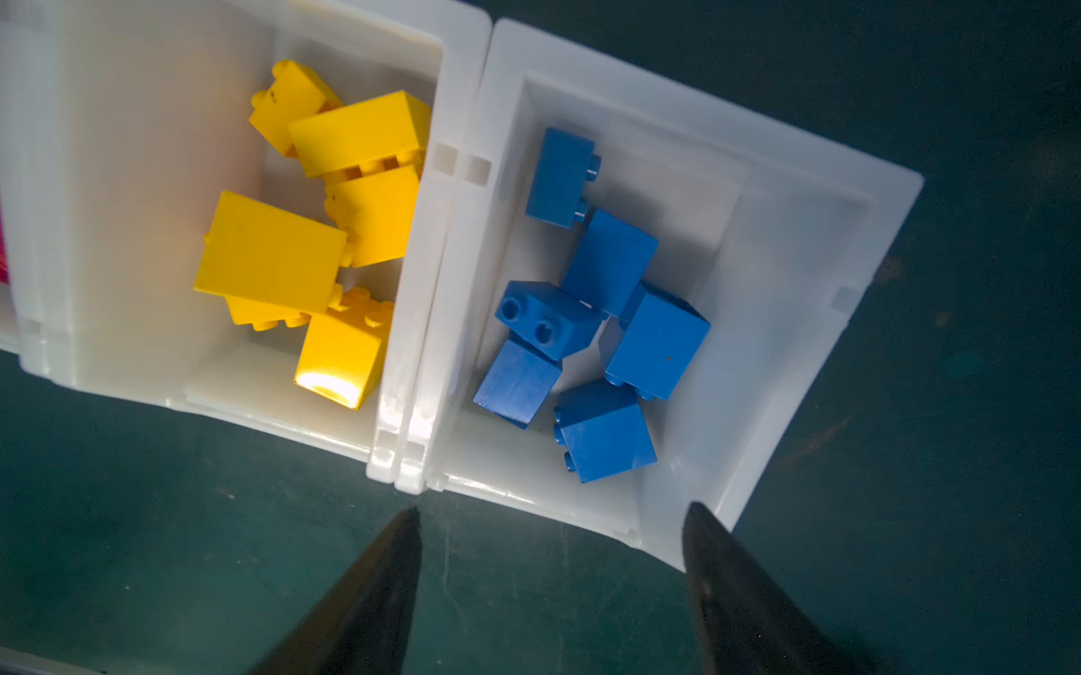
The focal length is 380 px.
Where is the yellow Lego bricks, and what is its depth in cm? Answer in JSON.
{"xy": [327, 234], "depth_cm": 14.3}
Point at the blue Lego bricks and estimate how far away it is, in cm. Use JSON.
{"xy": [572, 327], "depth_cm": 15.5}
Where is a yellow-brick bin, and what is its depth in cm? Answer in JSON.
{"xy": [117, 175], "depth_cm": 12.2}
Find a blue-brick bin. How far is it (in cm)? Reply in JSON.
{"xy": [790, 263], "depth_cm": 13.1}
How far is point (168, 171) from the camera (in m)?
0.137
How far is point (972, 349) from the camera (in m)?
0.193
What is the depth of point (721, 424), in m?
0.144
